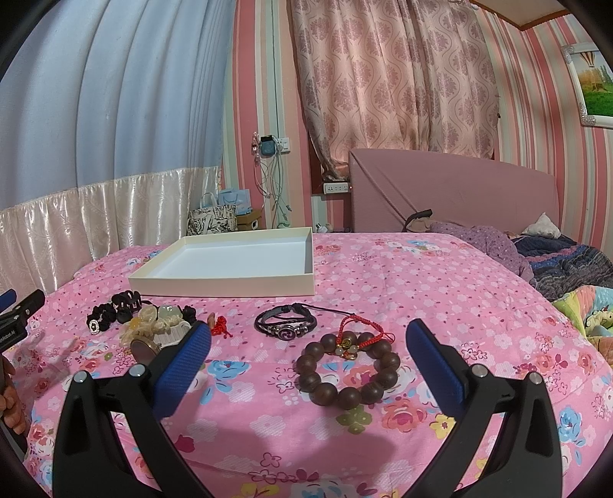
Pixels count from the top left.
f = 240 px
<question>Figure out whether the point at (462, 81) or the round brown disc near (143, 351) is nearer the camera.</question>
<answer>The round brown disc near (143, 351) sits closer.</answer>
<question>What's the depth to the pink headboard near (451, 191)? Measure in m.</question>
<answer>1.230 metres.</answer>
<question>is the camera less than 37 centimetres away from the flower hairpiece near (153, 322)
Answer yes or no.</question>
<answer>yes</answer>
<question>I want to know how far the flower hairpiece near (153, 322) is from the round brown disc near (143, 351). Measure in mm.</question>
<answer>Looks like 36 millimetres.</answer>
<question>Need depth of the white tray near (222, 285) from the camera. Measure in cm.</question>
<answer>About 32.7 centimetres from the camera.</answer>
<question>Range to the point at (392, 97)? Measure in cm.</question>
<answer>111.6 centimetres from the camera.</answer>
